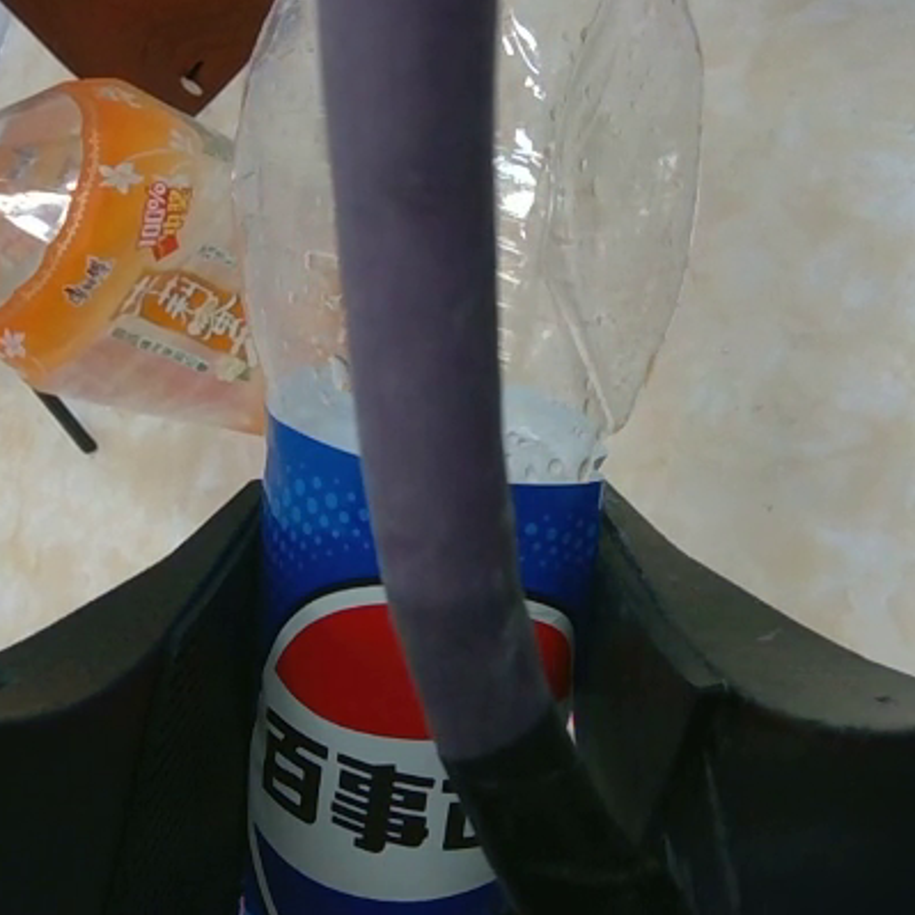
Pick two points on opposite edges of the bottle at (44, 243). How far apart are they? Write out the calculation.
Actual size ~ 9.5 cm
Endpoints: (28, 100), (62, 394)
Size in pixels = sqrt((62 - 28)**2 + (394 - 100)**2) = 296 px
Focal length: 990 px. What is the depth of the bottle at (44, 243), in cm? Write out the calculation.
Depth = focal length * actual size / size in pixels = 990 * 9.5 / 296 = 31.8 cm
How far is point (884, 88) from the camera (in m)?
0.310
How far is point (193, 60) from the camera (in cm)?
49.9
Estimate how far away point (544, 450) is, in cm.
10.3
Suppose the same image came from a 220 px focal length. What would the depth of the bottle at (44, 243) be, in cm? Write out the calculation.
Depth = focal length * actual size / size in pixels = 220 * 9.5 / 296 = 7.1 cm
